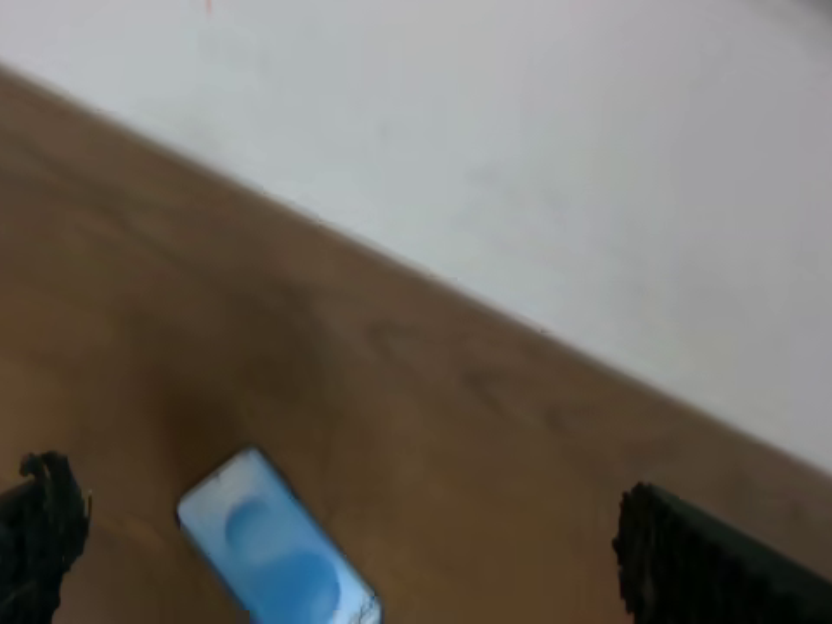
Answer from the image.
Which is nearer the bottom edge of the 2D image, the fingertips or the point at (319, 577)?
the point at (319, 577)
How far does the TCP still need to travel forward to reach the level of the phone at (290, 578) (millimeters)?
about 199 mm
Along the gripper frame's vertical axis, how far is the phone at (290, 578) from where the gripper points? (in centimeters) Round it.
down by 27 cm
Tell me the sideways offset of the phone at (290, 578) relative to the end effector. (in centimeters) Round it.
left by 4 cm
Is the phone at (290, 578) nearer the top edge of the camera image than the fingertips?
no
